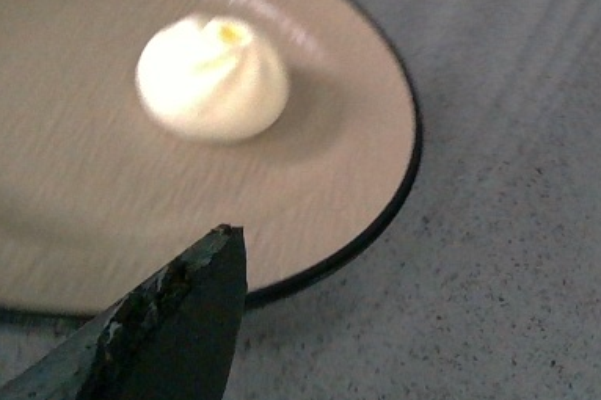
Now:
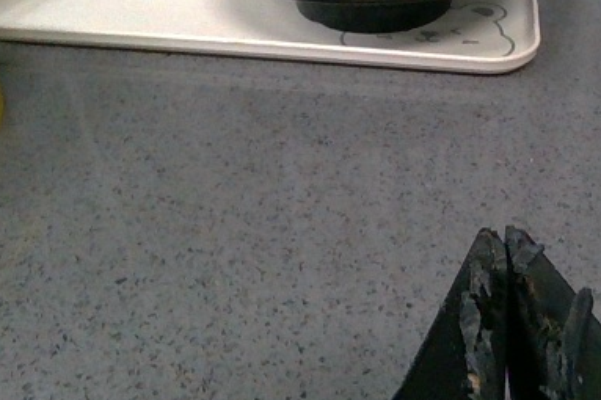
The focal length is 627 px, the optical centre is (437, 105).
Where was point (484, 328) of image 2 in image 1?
on the gripper
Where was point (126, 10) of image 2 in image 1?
out of view
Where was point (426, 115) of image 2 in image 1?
hidden
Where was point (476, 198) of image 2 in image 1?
hidden
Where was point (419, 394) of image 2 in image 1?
on the gripper
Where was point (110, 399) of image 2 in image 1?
out of view
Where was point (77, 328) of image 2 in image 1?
out of view
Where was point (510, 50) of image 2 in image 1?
out of view
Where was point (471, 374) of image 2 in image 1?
on the gripper
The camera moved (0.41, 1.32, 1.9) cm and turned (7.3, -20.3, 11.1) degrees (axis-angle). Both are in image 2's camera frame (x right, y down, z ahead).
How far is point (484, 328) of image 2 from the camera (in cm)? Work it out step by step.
Same point in image 1: it moves with the camera, so can't triangulate
Estimated depth ≈ 7.4 cm
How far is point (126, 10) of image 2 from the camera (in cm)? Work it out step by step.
Same point in image 1: out of view, so can't triangulate
Estimated depth ≈ 44.2 cm
